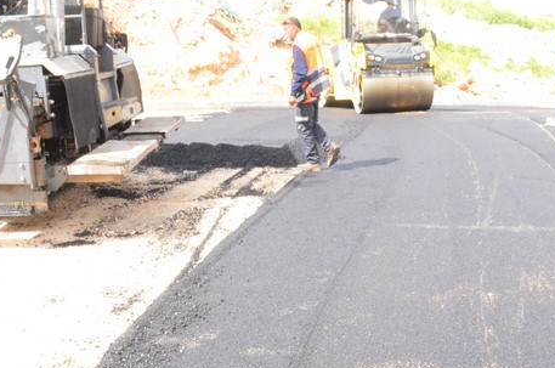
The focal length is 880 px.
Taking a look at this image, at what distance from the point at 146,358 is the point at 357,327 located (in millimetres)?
1088

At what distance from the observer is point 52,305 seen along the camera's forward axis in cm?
501

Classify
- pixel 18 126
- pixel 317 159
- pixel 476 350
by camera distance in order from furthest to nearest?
pixel 317 159 > pixel 18 126 > pixel 476 350

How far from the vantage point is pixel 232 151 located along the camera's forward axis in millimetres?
10350

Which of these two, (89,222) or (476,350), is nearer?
(476,350)

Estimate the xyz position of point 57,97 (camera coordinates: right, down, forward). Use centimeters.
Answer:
(-178, -70, 709)

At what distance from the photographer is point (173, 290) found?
5.01 metres

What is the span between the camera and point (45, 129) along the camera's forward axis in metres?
6.95

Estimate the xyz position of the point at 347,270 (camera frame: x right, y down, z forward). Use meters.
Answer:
(0.43, 0.53, 5.39)

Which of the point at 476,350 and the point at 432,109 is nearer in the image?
the point at 476,350

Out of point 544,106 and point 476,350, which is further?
point 544,106

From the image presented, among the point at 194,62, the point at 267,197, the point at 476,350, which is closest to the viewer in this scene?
the point at 476,350

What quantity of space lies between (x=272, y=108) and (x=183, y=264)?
1272cm

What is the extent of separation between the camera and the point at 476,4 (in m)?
39.2

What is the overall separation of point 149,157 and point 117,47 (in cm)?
141

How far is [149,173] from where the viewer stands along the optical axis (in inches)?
367

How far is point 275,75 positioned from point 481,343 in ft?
71.1

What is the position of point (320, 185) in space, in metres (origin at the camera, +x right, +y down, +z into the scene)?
(0.40, 0.01, 8.22)

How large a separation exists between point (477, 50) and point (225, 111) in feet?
50.9

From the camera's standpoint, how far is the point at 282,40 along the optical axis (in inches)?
1058

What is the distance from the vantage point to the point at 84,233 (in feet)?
22.4

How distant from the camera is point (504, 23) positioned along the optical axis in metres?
36.4

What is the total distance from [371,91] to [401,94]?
59 centimetres
